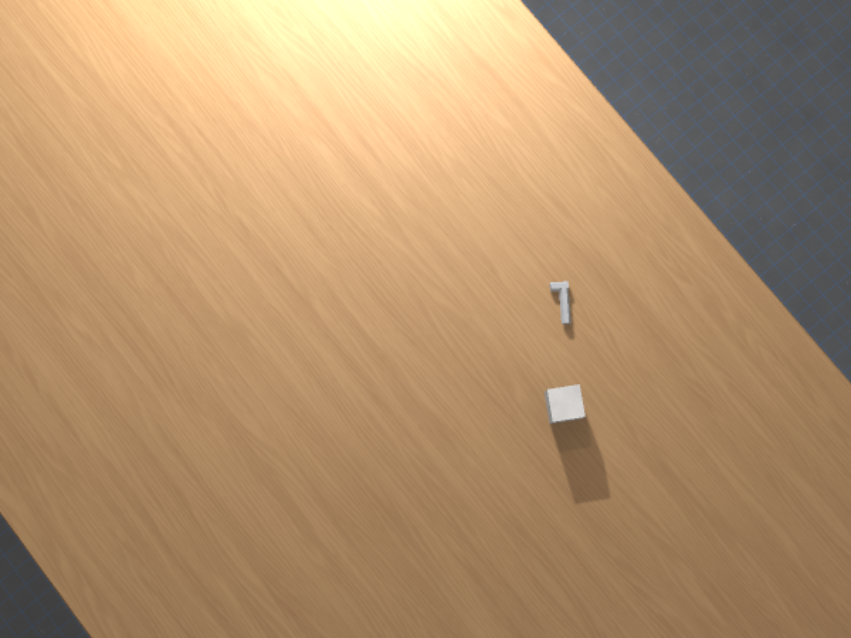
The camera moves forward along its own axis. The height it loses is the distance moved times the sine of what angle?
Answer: about 80°
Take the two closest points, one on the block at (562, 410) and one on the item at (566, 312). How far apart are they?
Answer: about 5.8 cm
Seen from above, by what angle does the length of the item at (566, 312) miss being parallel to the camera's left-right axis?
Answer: about 87°
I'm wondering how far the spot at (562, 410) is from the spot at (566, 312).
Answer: about 9.3 cm
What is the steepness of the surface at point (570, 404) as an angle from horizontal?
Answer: about 0°
